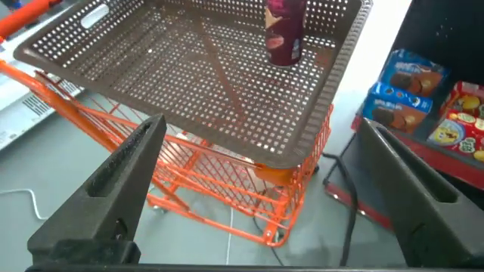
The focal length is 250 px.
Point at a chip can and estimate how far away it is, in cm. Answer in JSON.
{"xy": [285, 34], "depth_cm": 39.3}
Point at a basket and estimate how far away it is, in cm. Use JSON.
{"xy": [189, 90], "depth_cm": 44.9}
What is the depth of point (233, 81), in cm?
44.8
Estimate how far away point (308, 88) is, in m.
0.416
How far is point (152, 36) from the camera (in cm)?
54.4
